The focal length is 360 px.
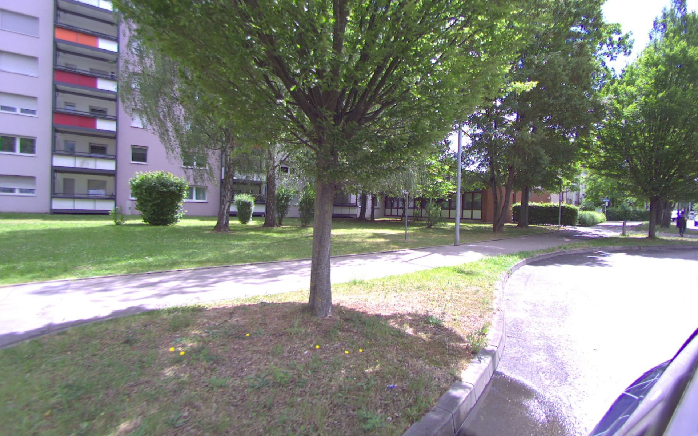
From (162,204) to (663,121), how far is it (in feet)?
78.6

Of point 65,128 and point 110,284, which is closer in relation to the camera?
point 110,284

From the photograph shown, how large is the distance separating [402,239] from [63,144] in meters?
26.9

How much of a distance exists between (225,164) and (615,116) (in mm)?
19937

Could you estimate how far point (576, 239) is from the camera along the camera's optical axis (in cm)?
1680

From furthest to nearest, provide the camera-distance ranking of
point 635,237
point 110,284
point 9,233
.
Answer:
point 635,237 > point 9,233 > point 110,284

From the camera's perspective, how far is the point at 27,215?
22.7m

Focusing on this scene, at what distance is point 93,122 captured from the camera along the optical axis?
25.5m

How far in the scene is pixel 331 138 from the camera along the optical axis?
3.66m

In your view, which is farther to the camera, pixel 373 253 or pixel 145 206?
pixel 145 206

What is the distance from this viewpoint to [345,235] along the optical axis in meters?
15.6

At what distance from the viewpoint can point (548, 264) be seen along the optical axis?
34.2ft

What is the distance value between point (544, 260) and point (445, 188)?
57.5 ft

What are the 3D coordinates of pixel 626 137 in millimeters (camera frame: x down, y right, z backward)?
(-3454, 13321, -17030)

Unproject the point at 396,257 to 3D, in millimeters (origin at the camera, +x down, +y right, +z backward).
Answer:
(1179, 1461, -10188)

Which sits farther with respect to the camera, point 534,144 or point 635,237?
point 635,237

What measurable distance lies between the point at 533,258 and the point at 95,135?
97.3 ft

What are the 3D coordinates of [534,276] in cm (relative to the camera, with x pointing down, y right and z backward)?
(144, 453, -861)

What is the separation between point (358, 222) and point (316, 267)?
18550mm

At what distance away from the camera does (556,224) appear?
27.2 meters

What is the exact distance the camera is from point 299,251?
10.5 meters

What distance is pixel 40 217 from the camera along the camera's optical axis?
22597 mm

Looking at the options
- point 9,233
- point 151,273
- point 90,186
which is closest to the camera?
point 151,273
